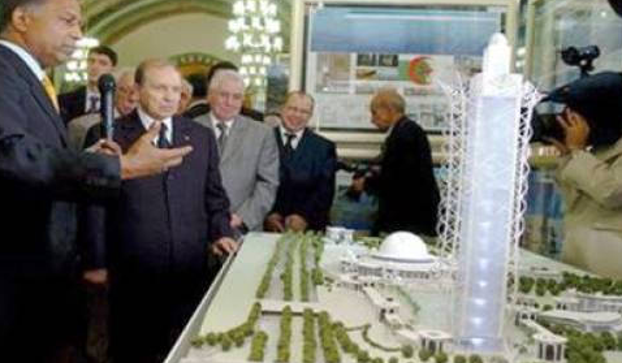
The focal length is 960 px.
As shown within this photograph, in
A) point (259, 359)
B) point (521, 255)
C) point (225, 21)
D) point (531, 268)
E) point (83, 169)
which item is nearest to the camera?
point (259, 359)

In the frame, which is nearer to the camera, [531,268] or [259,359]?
[259,359]

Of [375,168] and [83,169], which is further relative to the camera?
[375,168]

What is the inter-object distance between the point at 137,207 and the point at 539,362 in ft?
7.44

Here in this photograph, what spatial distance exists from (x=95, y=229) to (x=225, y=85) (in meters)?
1.59

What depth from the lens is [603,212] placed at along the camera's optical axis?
4039 mm

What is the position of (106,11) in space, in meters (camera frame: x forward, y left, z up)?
(28.60, 6.07, 5.05)

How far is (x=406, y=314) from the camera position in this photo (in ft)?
8.49

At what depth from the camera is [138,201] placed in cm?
397

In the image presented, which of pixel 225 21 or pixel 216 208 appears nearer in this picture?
pixel 216 208

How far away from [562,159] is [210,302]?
6.98 ft

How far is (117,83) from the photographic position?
568 centimetres

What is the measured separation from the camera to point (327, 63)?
690cm

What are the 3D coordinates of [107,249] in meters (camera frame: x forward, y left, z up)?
(4.00, 0.85, -0.28)

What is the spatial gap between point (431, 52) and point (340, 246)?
2.94 m

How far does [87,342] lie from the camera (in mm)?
5385

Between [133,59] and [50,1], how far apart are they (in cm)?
2821

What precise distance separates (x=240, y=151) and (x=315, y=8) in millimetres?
1922

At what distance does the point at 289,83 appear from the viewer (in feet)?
23.2

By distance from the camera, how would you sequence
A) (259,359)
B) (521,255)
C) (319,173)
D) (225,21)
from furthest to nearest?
(225,21) → (319,173) → (521,255) → (259,359)

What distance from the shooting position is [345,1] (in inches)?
271

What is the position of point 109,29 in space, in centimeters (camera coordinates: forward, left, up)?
(2967, 618, 468)

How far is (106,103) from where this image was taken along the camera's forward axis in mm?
3441
